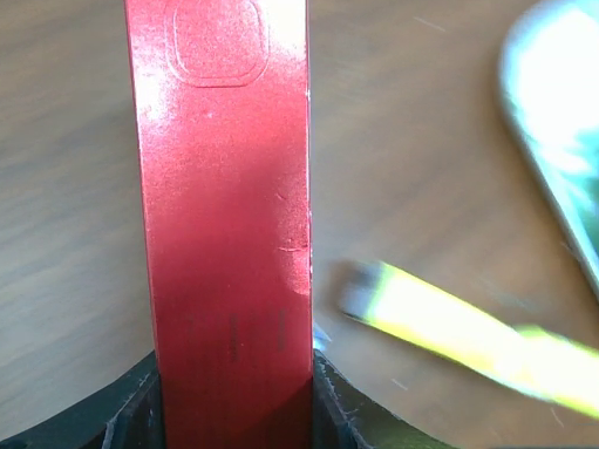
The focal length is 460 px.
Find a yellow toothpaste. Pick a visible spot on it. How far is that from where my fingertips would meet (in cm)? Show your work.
Where the fingertips would meet: pixel (241, 355), depth ~ 14.8 cm
Yellow toothpaste: pixel (531, 360), depth ~ 24.9 cm
Forward = object depth - fingertip depth = 24.9 - 14.8 = 10.1 cm
Right of the fingertips ~ 15.4 cm
Down from the fingertips ~ 2.0 cm
Total distance = sqrt(forward**2 + right**2 + down**2) = sqrt(10.1**2 + 15.4**2 + 2.0**2) = 18.5 cm
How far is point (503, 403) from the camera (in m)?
0.295
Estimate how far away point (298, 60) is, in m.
0.103
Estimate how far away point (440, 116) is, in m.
0.279
